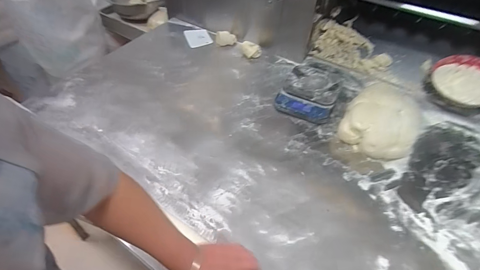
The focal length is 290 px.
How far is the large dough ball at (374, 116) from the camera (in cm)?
74.1
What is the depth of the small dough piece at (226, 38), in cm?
108.8
